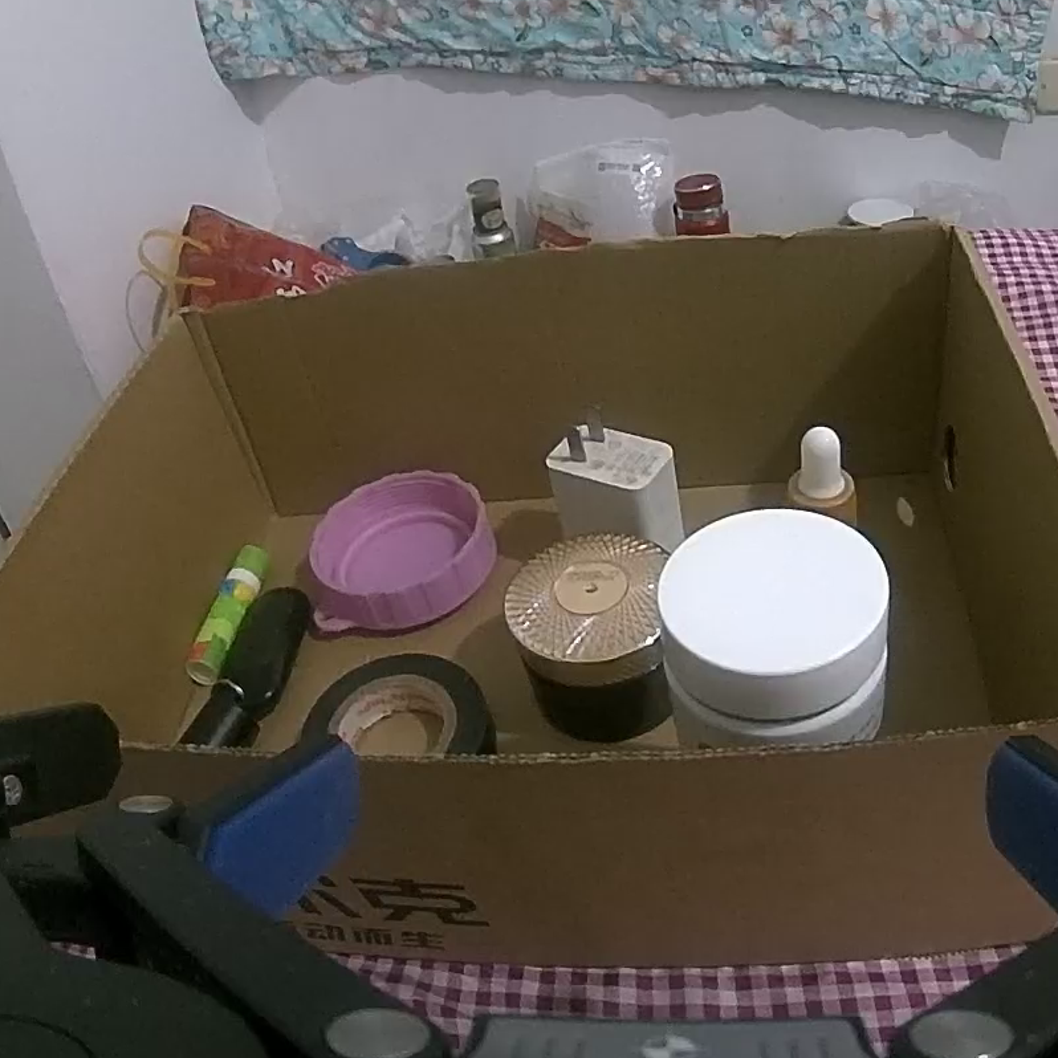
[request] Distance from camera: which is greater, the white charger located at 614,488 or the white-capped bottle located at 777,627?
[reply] the white charger
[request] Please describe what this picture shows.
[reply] An open cardboard box on a checkered cloth holds a purple lid, a roll of black tape, a white charger, jars and other small items, with gripper jaws in front.
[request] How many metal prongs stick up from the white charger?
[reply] Two prongs.
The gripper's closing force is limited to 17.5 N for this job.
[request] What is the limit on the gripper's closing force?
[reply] The closing force is limited to 17.5 N.
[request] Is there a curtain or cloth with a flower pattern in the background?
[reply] Yes, there is.
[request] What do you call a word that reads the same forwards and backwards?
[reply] A palindrome.
